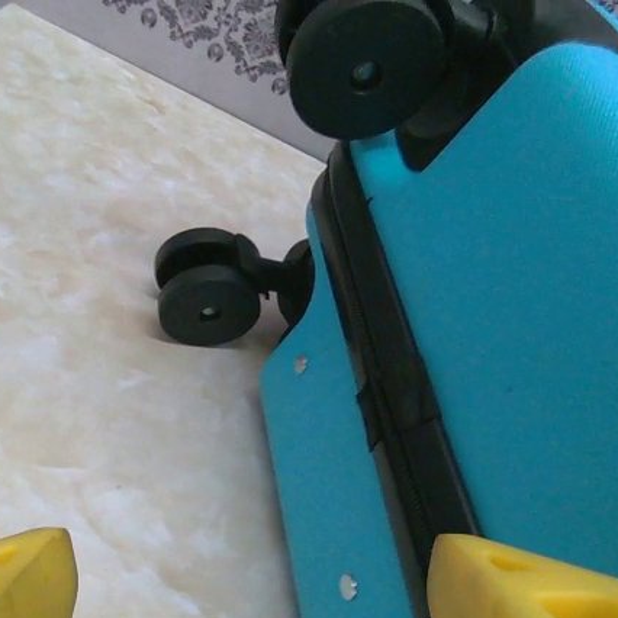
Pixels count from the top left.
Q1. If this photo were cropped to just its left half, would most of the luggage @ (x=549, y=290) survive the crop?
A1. no

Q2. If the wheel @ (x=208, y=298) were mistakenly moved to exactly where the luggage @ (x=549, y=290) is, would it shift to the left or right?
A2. right

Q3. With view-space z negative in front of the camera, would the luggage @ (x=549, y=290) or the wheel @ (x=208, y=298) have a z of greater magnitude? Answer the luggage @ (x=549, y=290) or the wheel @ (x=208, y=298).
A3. the wheel

